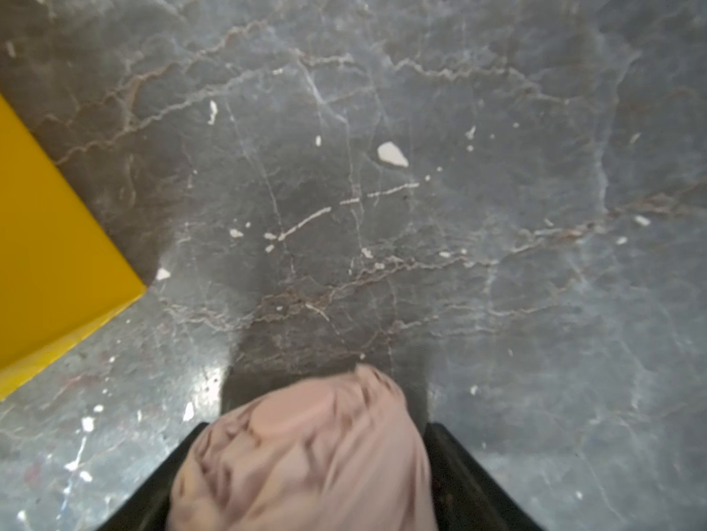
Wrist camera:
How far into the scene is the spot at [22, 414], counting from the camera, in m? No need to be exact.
0.09 meters
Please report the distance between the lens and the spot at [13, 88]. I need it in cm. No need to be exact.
7 centimeters
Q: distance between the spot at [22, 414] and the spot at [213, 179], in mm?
103 millimeters
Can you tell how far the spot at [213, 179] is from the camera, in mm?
83 millimeters
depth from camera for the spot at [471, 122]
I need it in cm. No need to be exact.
9 centimeters
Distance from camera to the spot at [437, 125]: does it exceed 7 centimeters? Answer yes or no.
yes
